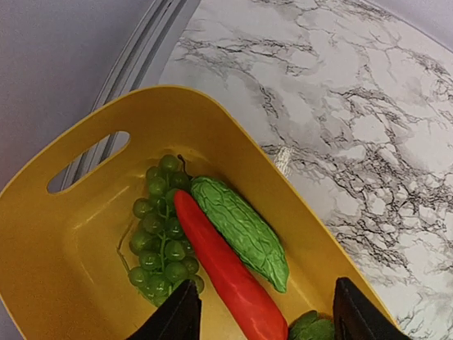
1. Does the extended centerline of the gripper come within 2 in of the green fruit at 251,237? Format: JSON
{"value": false}
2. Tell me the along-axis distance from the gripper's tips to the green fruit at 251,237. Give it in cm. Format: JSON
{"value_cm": 11.6}
